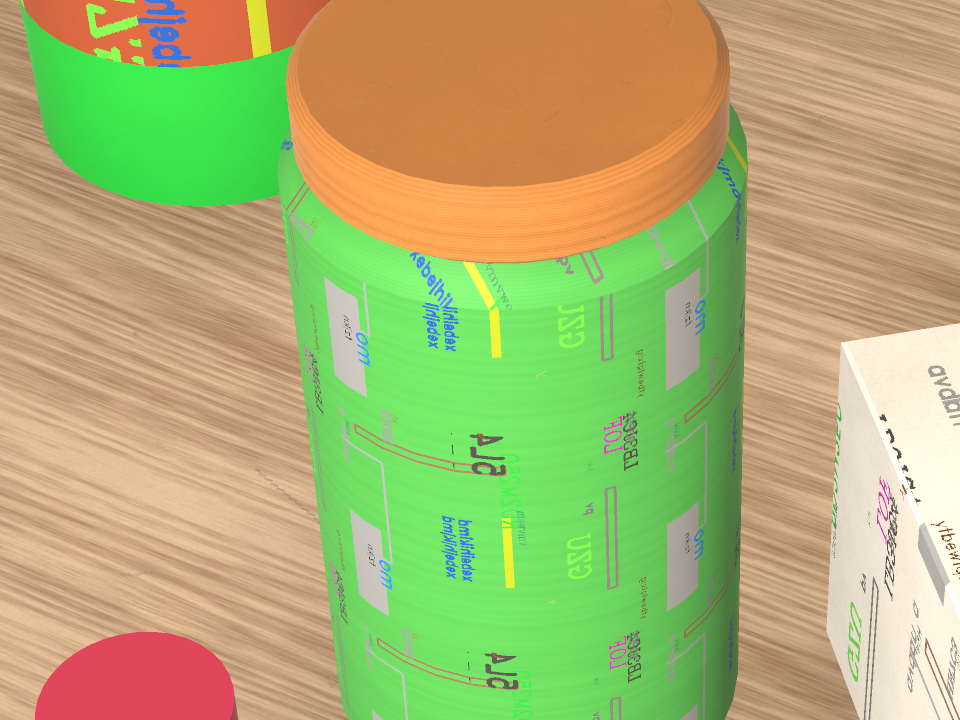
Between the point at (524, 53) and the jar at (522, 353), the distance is 5 cm.
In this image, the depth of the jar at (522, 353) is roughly 44 cm.
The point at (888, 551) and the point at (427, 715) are 9 cm apart.
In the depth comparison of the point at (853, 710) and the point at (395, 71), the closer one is the point at (395, 71).
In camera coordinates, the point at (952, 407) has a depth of 49 cm.
